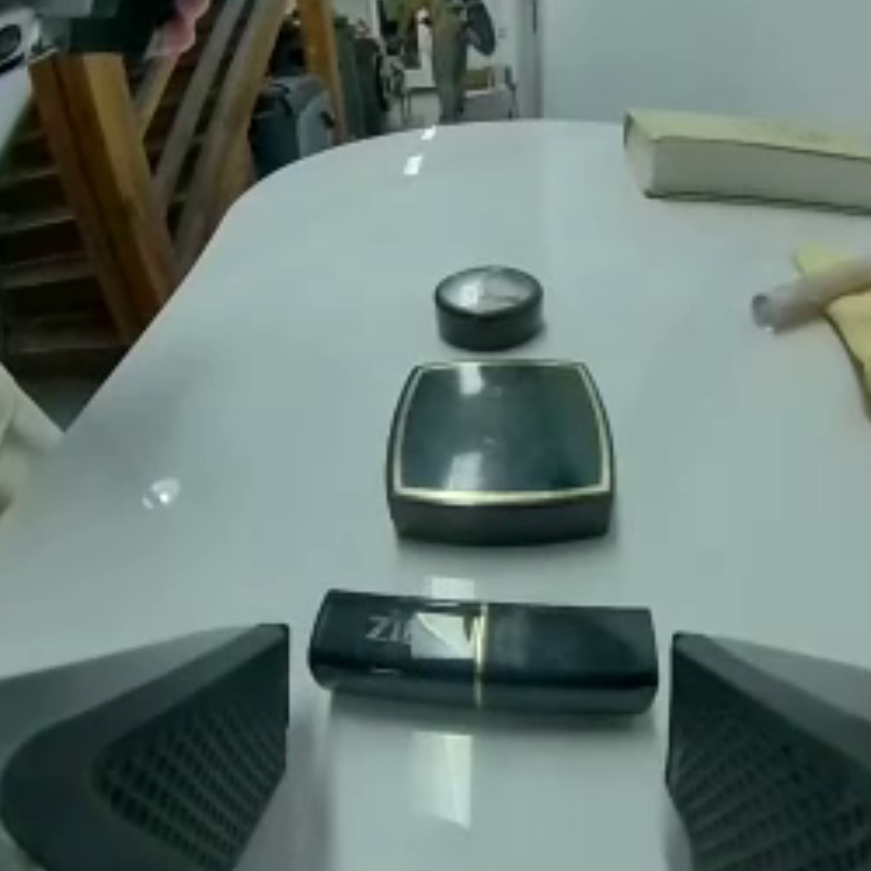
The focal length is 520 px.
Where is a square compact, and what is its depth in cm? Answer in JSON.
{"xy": [499, 447], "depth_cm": 15.3}
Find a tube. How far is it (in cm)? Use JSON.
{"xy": [486, 656], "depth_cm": 10.4}
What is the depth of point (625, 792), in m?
0.095
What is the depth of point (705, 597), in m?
0.131
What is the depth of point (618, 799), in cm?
9.4
